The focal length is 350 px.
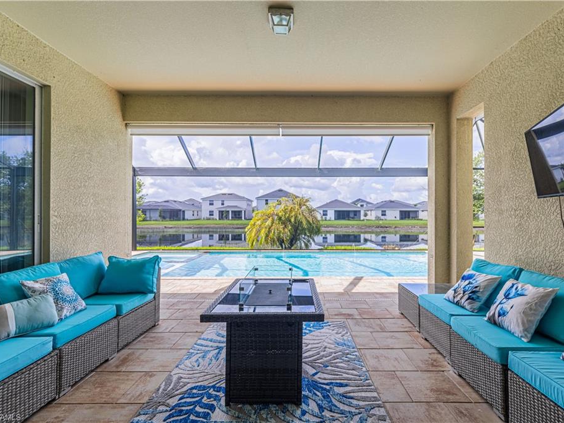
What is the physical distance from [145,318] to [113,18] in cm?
292

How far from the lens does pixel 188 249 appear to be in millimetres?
9364

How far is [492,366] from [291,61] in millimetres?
3494

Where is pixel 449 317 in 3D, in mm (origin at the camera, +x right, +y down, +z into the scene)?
(1467, 925, 2999)

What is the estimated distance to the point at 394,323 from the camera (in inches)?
159

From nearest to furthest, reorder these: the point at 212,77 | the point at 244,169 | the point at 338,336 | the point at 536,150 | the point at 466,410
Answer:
the point at 466,410
the point at 536,150
the point at 338,336
the point at 212,77
the point at 244,169

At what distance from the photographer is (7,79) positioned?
339cm

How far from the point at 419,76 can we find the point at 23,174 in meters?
4.56

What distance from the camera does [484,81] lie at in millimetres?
4079

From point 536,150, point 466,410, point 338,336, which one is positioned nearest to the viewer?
point 466,410

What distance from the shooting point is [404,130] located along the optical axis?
5142 mm

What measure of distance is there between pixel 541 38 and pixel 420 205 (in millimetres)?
5080

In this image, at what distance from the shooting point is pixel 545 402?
6.15 feet

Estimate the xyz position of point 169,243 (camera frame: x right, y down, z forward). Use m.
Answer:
(-2.80, 0.79, 8.85)

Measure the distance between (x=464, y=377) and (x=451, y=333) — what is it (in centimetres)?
35

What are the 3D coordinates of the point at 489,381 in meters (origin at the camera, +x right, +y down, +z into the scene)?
(1.43, 1.17, 2.36)

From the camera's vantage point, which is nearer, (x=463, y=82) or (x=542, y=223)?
(x=542, y=223)

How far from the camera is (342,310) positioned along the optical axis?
4.55 metres

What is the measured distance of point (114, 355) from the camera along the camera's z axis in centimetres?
325

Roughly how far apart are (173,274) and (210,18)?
222 inches

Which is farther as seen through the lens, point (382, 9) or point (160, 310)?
point (160, 310)

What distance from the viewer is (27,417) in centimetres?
233

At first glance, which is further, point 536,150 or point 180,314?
point 180,314
